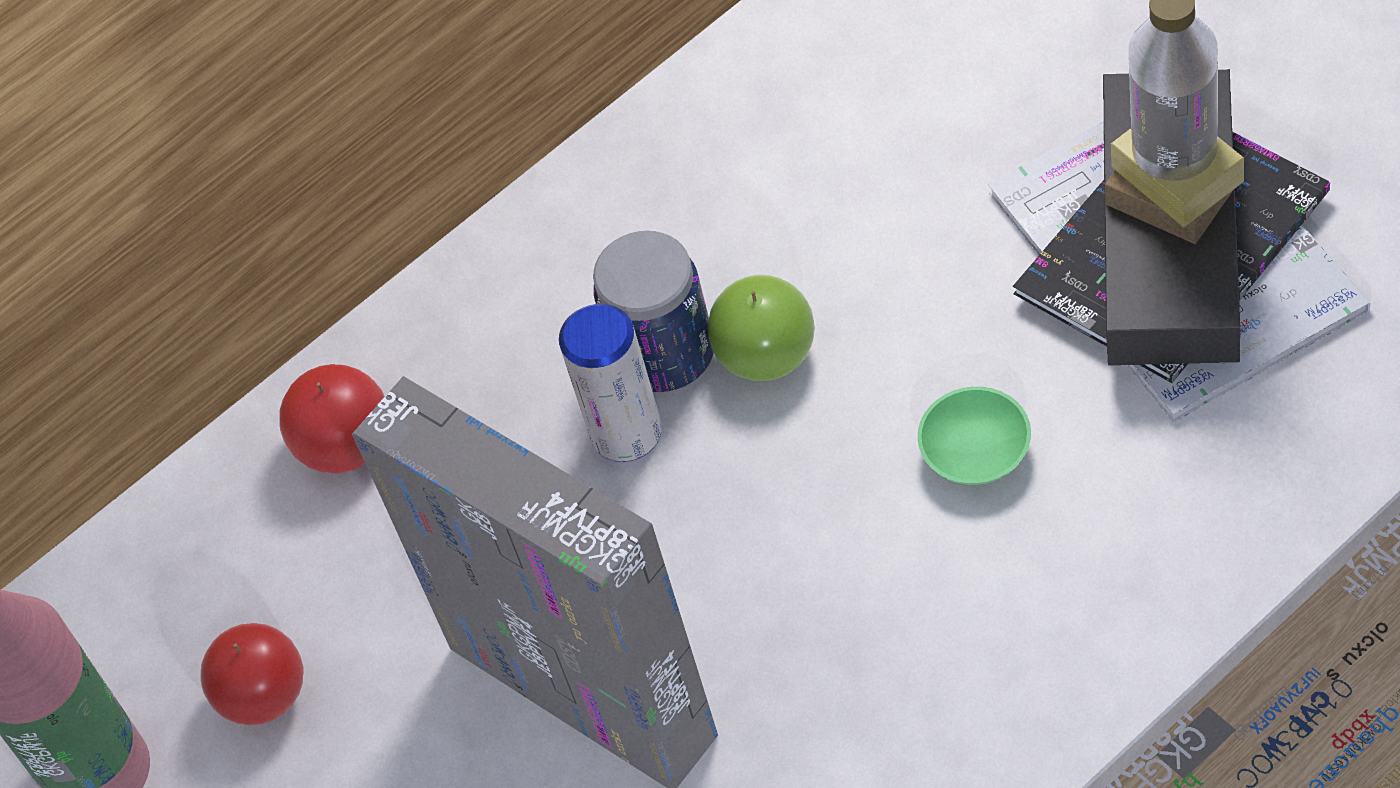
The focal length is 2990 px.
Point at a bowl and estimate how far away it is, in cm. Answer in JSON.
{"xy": [974, 435], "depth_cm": 213.4}
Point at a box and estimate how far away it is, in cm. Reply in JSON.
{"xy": [541, 581], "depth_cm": 184.7}
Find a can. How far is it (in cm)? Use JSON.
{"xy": [610, 382], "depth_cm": 207.7}
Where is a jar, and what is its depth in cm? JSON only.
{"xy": [658, 304], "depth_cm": 210.7}
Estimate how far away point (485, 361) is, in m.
2.23
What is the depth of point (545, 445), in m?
2.19
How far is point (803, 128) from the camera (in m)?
2.31
